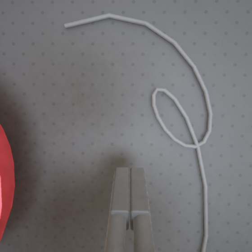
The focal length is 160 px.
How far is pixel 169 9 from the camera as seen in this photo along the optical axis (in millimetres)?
113

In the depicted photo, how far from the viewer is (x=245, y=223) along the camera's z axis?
11.9 centimetres

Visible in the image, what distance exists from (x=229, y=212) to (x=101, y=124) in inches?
4.56

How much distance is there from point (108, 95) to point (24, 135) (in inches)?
2.79

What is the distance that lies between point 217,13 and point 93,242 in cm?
19.2

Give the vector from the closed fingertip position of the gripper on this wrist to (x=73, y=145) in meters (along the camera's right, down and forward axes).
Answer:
(-0.042, -0.014, 0.027)

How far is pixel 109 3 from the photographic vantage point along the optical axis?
11.4 centimetres

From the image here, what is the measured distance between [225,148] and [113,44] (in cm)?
11.2

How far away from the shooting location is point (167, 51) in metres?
0.115

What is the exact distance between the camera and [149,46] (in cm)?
11.5

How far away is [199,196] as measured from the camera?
0.119m

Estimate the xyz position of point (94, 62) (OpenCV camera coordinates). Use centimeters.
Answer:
(-2.3, -4.6, 11.6)

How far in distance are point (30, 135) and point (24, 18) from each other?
85 millimetres

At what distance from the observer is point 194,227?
12.0 cm

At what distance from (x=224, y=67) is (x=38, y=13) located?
5.50 inches

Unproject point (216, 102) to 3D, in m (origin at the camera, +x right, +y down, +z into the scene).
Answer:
(0.065, -0.017, 0.116)

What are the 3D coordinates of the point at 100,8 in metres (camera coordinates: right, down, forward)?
(-0.018, -0.085, 0.114)

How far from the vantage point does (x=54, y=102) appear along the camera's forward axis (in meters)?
0.118

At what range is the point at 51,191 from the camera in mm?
122

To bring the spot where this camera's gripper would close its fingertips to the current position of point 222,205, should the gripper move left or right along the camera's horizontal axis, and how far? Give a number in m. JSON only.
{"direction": "right", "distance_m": 0.070}

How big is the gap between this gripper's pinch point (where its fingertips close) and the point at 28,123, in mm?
86
